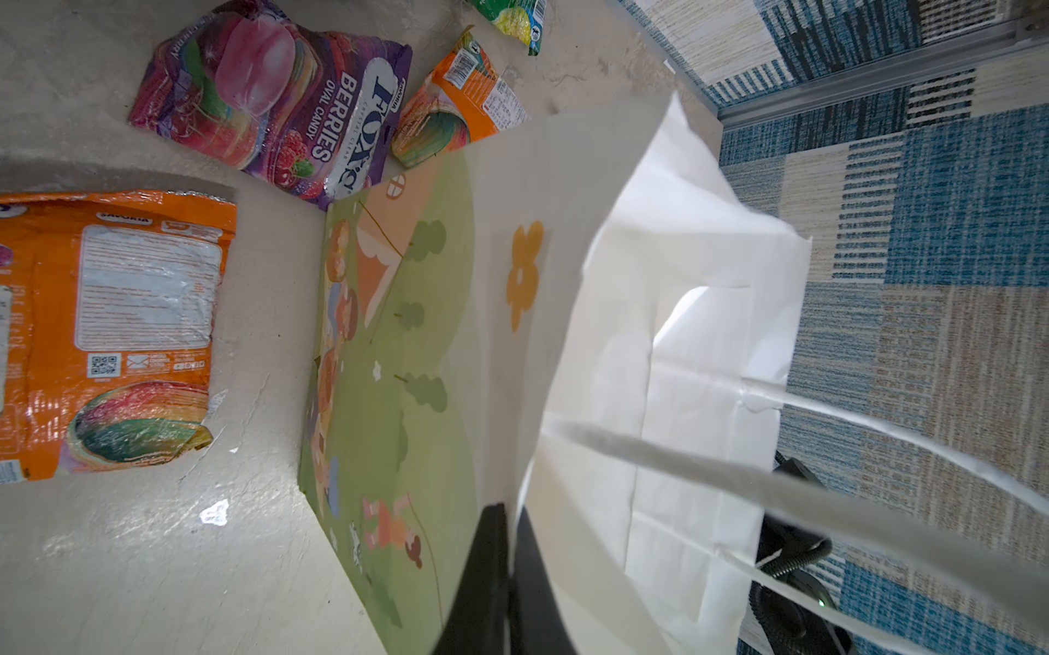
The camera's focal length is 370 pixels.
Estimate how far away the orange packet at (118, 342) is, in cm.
19.2
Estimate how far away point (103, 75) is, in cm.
20.6
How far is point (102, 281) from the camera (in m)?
0.191
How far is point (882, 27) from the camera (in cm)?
50.7
